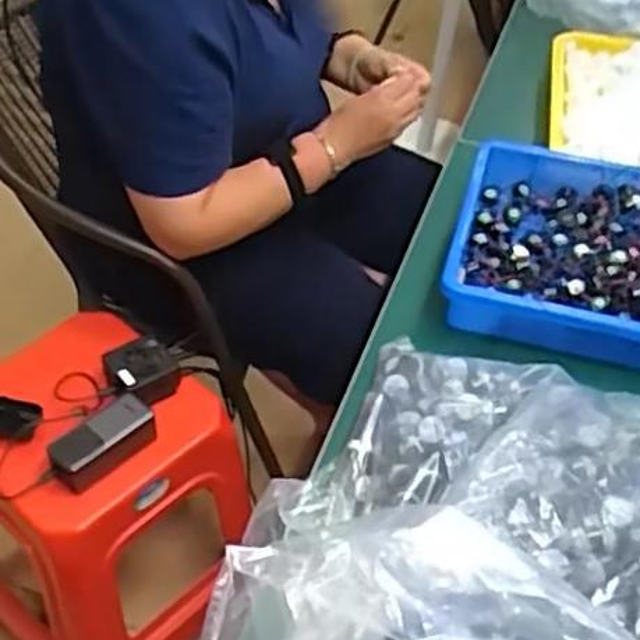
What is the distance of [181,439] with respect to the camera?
1103mm

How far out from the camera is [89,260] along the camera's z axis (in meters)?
1.262

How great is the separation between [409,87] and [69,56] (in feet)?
1.545

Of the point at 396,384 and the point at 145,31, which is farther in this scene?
the point at 145,31

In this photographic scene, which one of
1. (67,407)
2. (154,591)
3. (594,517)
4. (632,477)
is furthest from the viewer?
(154,591)

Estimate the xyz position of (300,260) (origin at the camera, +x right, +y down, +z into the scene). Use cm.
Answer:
(-3.1, -8.6, 134.0)

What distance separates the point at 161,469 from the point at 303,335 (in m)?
0.482

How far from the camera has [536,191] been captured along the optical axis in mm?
1022

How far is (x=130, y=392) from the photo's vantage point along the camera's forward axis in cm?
108.3

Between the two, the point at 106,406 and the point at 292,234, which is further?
the point at 292,234

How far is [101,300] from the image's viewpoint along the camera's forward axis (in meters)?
1.378

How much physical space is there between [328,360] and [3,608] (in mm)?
692

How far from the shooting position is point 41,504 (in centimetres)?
100.8

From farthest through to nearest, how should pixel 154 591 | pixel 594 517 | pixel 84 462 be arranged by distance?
pixel 154 591 > pixel 84 462 > pixel 594 517

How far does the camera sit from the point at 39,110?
4.571 ft

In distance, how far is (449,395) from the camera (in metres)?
0.722

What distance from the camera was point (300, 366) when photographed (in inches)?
61.35

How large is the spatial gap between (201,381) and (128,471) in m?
0.187

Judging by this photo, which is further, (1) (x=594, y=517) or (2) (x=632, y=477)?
(2) (x=632, y=477)

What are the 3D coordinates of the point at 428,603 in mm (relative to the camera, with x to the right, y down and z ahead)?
(61, 158, 478)

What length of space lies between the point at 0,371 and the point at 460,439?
69.7 cm

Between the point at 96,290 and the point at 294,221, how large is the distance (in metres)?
0.338

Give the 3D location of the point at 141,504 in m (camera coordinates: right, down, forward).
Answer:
(-0.221, 0.228, 1.057)
